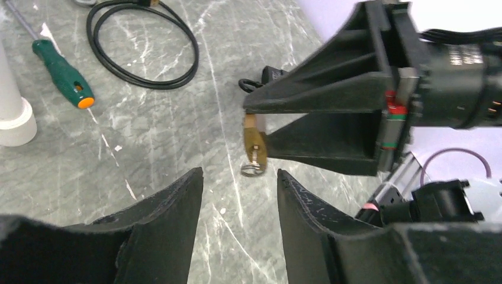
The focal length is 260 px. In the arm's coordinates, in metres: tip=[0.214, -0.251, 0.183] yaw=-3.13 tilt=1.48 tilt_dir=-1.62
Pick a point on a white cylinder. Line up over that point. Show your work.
White cylinder: at (18, 124)
Spot straight below the gripper: (159, 233)
Error right in the picture ≈ -0.137 m
Error up in the picture ≈ 0.055 m
Picture right, in the arm's axes = (cos(yaw), sin(yaw)) = (cos(-3.13), sin(-3.13)) = (-1.000, -0.012)
Picture up, in the arm's axes = (-sin(yaw), cos(yaw)) = (0.012, -1.000)
Move = error right × picture right + error up × picture up = -0.137 × (-1.000, -0.012) + 0.055 × (0.012, -1.000) = (0.138, -0.053) m
New position = tip + move = (0.214, -0.251) + (0.138, -0.053) = (0.352, -0.304) m
Length of the move = √(0.138² + (-0.053)²) = 0.148 m
Lined up before moving (within 0.02 m)? 0.148 ≥ 0.02, so no
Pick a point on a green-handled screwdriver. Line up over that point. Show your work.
Green-handled screwdriver: at (68, 80)
Spot straight below the gripper: (159, 233)
Error right in the picture ≈ -0.128 m
Error up in the picture ≈ 0.127 m
Picture right, in the arm's axes = (cos(yaw), sin(yaw)) = (cos(-3.13), sin(-3.13)) = (-1.000, -0.012)
Picture up, in the arm's axes = (-sin(yaw), cos(yaw)) = (0.012, -1.000)
Move = error right × picture right + error up × picture up = -0.128 × (-1.000, -0.012) + 0.127 × (0.012, -1.000) = (0.130, -0.125) m
New position = tip + move = (0.214, -0.251) + (0.130, -0.125) = (0.344, -0.376) m
Length of the move = √(0.130² + (-0.125)²) = 0.180 m
Lined up before moving (within 0.02 m)? 0.180 ≥ 0.02, so no
